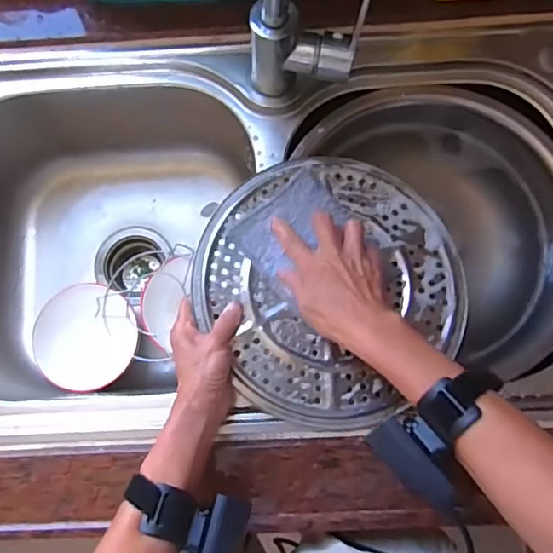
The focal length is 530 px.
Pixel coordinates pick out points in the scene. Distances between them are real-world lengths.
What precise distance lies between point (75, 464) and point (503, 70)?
604 mm

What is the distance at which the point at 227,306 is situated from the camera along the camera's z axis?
52.3 centimetres

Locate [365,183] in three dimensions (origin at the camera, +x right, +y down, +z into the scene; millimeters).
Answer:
(93, -99, 562)

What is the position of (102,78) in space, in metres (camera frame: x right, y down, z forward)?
(-0.199, -0.226, 0.590)

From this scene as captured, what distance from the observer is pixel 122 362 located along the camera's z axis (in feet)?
2.123

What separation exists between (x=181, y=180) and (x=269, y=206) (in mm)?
255

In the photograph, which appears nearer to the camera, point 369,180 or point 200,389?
point 200,389

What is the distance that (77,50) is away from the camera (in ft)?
1.913

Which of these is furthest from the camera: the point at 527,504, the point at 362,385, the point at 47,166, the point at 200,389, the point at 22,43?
the point at 47,166

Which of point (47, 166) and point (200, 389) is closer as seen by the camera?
point (200, 389)

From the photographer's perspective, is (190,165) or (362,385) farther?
(190,165)

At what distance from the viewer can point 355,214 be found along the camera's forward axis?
55.5 centimetres

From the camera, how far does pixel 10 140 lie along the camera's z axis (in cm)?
62.8

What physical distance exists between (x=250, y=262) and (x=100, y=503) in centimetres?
26.6

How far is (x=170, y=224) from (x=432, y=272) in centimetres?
38.3

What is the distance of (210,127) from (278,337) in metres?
0.354

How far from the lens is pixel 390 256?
54.8cm

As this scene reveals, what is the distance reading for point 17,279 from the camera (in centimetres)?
70.3

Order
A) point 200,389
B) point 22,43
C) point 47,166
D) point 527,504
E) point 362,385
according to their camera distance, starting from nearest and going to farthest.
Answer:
1. point 527,504
2. point 200,389
3. point 362,385
4. point 22,43
5. point 47,166

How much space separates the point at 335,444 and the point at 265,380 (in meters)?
0.086

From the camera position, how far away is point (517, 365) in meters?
0.542

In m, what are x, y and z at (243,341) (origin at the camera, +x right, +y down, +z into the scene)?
(-0.034, 0.062, 0.520)

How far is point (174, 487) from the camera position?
410 mm
